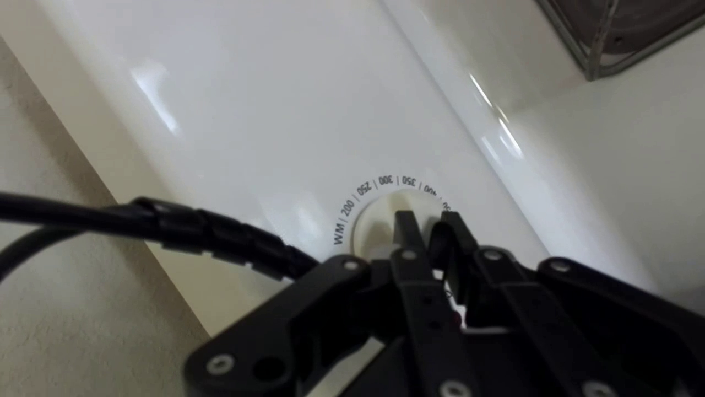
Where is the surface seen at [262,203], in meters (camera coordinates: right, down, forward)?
(-0.039, 0.001, 0.172)

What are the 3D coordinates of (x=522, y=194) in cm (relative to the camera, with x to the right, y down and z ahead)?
(13.9, -0.5, 33.6)

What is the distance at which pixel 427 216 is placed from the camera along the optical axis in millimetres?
195

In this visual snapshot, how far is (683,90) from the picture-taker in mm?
268

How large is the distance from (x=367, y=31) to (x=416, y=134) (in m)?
0.06

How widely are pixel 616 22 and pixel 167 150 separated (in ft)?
0.97

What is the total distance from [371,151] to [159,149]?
0.307ft

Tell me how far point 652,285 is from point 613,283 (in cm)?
28.1

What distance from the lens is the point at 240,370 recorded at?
8.2 centimetres

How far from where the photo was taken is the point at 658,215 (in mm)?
307

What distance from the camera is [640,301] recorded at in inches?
4.15

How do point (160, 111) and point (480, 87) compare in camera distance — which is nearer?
point (160, 111)

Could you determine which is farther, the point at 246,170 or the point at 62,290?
the point at 62,290

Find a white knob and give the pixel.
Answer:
(388, 210)

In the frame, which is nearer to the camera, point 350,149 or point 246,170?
point 246,170

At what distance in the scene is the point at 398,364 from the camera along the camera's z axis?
0.08 metres

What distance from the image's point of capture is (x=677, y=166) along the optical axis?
0.29 metres

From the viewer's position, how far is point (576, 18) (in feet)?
0.94
